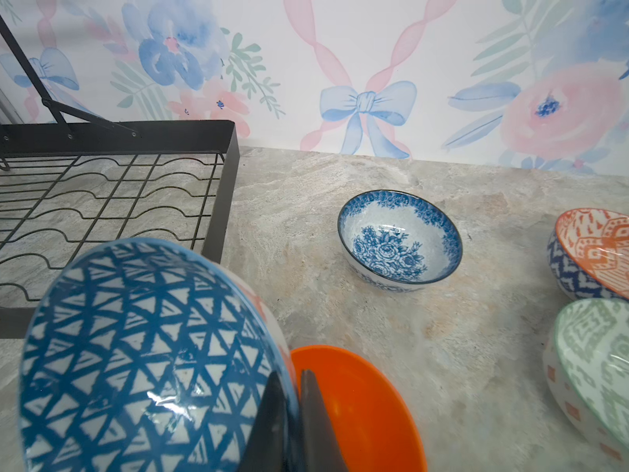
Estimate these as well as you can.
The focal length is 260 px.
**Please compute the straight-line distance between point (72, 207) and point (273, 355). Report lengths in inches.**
15.2 in or so.

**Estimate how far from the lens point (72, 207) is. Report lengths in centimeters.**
Maybe 31.0 cm.

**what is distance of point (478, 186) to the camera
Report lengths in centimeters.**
Roughly 41.9 cm from the viewpoint.

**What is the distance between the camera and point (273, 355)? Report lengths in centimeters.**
I'd say 7.5 cm.

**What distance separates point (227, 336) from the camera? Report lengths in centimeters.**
12.1 cm, roughly.

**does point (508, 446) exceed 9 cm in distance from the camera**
Yep.

